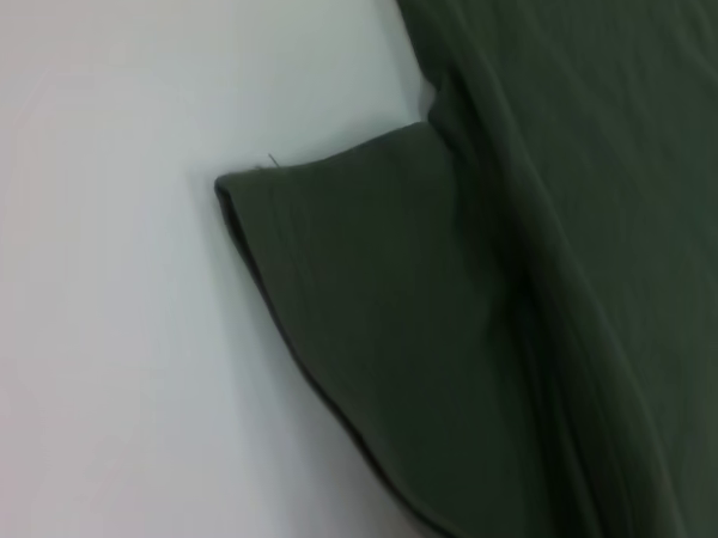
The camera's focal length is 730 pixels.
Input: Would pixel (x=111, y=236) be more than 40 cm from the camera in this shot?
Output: No.
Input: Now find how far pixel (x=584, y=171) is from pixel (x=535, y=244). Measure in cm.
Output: 6.8 cm.
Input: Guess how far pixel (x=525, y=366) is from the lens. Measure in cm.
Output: 22.6 cm.
